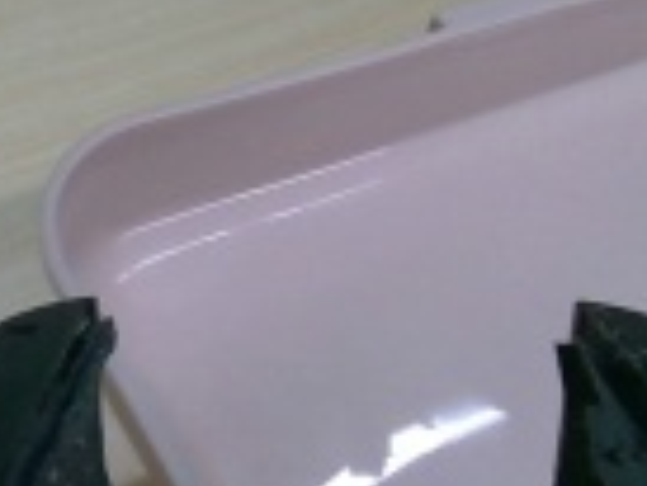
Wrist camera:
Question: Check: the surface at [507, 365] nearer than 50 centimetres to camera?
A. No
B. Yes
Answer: B.

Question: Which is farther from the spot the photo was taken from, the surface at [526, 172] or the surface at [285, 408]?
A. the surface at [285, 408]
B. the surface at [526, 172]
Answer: B.

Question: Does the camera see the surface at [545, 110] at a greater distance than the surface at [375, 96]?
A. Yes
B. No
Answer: A.

